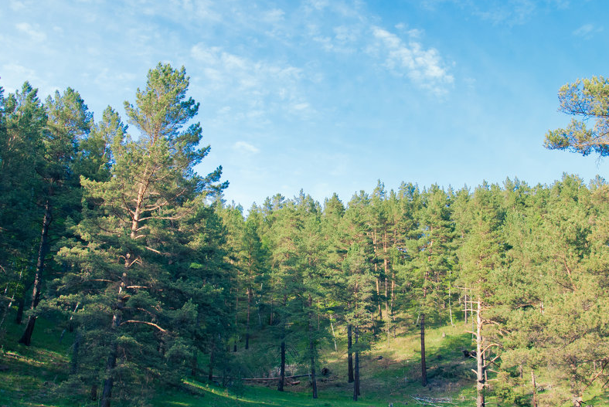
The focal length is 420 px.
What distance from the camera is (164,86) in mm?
26909

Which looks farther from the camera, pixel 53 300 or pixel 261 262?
pixel 261 262

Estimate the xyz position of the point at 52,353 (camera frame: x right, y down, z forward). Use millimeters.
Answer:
(-18516, 11238, 33194)

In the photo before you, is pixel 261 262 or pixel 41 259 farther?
pixel 261 262

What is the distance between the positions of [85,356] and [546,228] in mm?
35705

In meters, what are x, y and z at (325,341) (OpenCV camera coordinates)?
(2.44, 14.80, 44.11)

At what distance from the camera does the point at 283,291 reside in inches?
1852

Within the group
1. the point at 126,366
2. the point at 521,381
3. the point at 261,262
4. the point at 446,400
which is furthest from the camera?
the point at 261,262

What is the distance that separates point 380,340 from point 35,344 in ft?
140

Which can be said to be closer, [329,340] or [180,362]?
[180,362]

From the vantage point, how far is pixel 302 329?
45997 millimetres

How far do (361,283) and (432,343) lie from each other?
16.8 meters

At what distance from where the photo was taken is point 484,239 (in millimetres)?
35255

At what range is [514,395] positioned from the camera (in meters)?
32.6

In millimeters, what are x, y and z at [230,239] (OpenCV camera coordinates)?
(-9450, 4920, 56765)

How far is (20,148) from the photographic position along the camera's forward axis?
30814mm

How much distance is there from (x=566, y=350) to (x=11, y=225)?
34.8 metres

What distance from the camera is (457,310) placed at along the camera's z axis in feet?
192

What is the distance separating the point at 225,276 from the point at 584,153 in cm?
3378

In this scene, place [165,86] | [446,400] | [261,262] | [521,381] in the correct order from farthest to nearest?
[261,262] > [446,400] > [521,381] > [165,86]

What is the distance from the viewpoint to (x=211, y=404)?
3242 centimetres

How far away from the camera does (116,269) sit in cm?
2363

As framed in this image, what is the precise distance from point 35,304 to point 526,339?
37.4 metres
